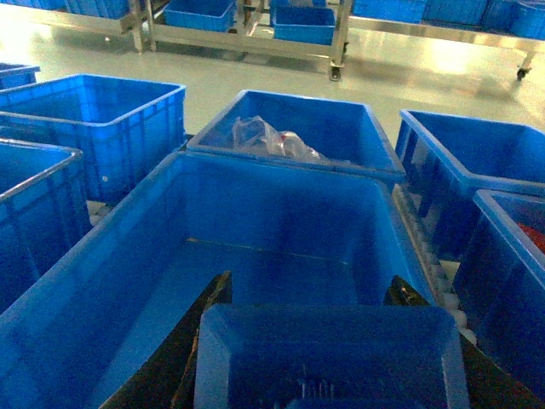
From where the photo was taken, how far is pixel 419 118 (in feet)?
3.041

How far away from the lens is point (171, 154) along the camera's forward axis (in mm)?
511

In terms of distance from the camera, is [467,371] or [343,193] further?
[343,193]

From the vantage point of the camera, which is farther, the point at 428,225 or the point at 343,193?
the point at 428,225

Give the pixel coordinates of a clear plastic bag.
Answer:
[268,141]

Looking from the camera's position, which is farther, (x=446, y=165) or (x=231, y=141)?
(x=231, y=141)

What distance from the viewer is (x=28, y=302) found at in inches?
9.90

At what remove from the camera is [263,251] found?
1.915ft

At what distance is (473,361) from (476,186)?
53.7 cm

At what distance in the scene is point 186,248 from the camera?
572 mm

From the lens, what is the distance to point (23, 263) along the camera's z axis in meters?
0.419

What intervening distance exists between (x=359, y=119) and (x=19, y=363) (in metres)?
0.880

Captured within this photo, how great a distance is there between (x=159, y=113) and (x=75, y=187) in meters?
0.377

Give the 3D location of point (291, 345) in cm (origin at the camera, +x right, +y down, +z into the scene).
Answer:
(0.2, 2.3, 5.8)

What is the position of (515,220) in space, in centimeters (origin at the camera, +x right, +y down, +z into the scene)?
(35.6, 1.5, 51.6)

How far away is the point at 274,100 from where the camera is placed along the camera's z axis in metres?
0.943

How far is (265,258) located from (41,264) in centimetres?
31.5

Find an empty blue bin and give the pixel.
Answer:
(256, 231)

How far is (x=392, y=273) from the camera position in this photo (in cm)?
37.4
